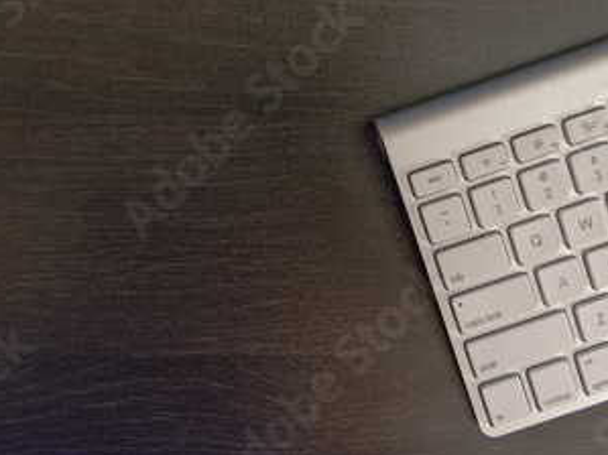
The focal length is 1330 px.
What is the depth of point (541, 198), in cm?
49.1
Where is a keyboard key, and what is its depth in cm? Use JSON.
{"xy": [521, 346], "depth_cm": 49.5}
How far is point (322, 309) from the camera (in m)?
0.507
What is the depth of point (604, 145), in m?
0.491
